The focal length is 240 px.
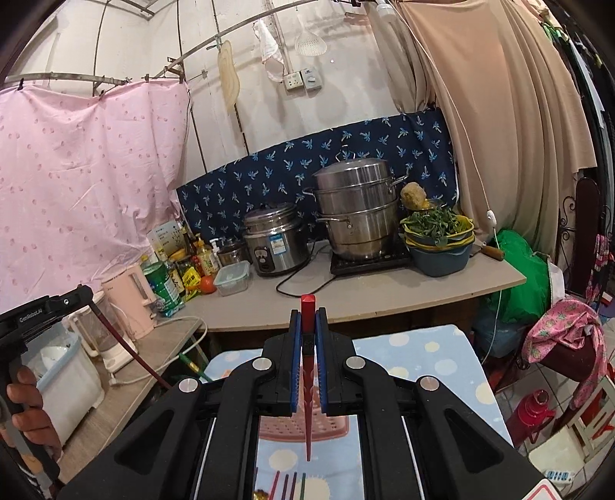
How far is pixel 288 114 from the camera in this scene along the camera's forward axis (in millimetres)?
1055

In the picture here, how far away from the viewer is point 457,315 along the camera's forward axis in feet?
2.274

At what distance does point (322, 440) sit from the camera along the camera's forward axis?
32.5 cm

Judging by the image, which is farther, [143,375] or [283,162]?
[283,162]

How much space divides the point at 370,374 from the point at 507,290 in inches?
34.58

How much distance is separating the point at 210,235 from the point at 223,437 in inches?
54.08

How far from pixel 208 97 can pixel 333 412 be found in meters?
1.497

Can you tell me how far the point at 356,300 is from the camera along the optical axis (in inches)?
26.43

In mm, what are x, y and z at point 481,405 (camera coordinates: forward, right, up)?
(274, 304, -259)

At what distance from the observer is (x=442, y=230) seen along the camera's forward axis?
22.79 inches

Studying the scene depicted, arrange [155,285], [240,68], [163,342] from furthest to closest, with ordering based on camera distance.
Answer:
[240,68] → [155,285] → [163,342]

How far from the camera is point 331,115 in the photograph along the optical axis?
103.4 cm

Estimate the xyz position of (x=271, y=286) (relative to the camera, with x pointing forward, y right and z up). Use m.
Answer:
(0.897, -0.143, -0.106)

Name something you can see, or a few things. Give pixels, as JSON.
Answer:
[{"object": "bright red chopstick", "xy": [308, 384]}]

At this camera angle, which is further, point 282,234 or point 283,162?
point 283,162

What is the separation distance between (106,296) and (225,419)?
0.859 meters

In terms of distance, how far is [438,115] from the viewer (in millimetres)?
819

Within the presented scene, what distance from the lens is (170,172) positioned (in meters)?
1.079
